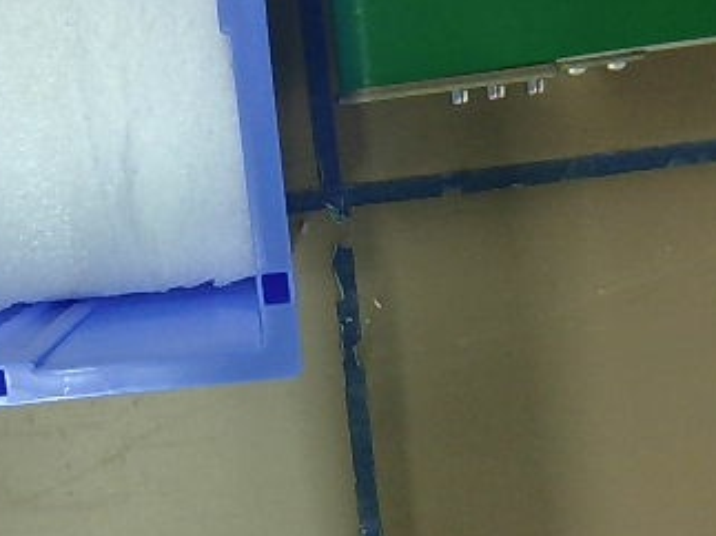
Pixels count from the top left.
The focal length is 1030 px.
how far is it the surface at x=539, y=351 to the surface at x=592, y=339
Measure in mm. 25 mm.
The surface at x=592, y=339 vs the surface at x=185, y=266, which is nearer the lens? The surface at x=185, y=266.
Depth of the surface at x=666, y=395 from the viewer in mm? 488 mm.
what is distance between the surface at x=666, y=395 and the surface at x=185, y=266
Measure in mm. 233 mm.
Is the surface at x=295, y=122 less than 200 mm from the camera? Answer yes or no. No.
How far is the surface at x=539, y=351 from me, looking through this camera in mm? 480 mm.
